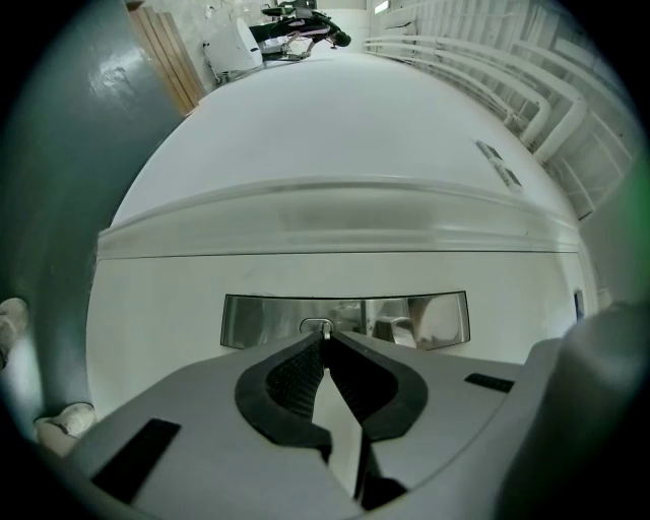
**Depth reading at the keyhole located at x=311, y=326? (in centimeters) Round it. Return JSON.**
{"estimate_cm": 16}

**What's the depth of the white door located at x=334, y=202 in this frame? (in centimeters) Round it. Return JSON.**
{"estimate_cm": 20}

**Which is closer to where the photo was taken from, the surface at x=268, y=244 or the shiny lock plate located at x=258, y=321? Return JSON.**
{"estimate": "shiny lock plate located at x=258, y=321"}

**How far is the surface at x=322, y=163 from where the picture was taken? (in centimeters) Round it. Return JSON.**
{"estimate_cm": 23}

